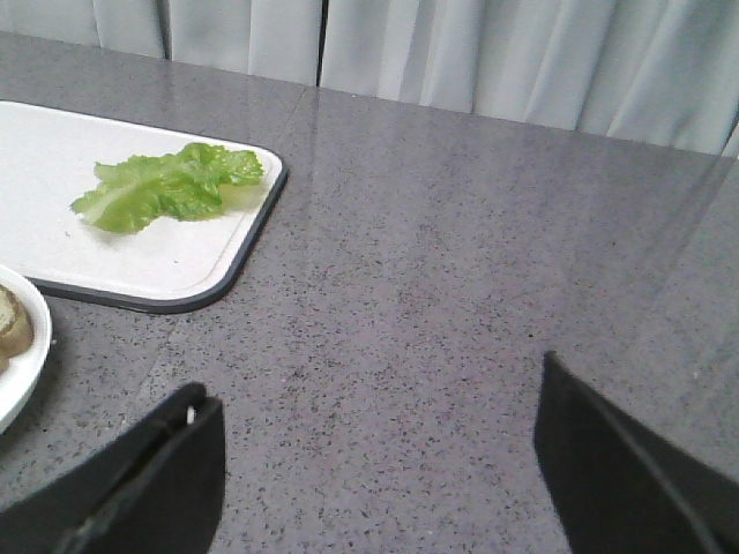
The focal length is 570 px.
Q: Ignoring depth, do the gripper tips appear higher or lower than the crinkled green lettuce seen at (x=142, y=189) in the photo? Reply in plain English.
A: In the photo, the gripper tips appear lower than the crinkled green lettuce seen at (x=142, y=189).
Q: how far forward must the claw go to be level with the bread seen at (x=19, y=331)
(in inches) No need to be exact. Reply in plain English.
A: It's 7 inches.
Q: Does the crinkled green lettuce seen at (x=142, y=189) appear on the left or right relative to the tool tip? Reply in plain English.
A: Easy: left.
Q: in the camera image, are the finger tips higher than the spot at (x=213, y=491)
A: Yes.
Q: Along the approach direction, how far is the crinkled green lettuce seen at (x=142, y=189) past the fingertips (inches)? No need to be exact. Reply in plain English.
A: I'd say 13 inches.
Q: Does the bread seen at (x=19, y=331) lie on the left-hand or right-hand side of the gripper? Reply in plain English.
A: My answer: left.
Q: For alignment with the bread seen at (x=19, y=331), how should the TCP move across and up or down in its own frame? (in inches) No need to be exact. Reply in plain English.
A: Shift 8 inches to the left and 3 inches down.
